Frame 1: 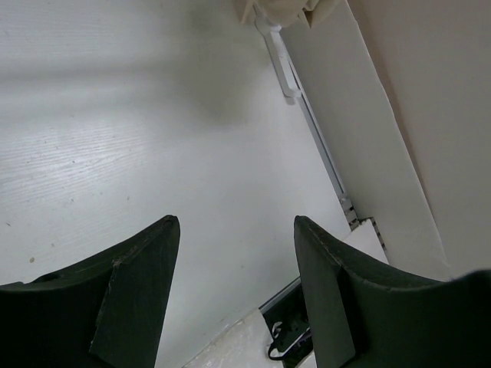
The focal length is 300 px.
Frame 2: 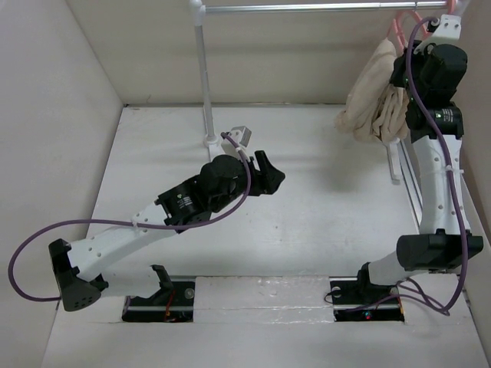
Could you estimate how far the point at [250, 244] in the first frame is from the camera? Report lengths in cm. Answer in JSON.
{"estimate_cm": 51.7}
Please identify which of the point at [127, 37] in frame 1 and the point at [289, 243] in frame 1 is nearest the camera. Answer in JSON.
{"estimate": "point at [127, 37] in frame 1"}
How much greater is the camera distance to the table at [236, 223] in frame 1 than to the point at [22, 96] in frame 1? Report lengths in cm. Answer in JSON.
{"estimate_cm": 14.4}
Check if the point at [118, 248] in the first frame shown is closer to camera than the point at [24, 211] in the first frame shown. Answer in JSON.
{"estimate": true}
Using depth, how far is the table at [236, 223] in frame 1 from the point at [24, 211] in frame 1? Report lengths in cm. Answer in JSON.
{"estimate_cm": 29.4}
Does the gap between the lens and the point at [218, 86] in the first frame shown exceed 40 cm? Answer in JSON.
{"estimate": true}
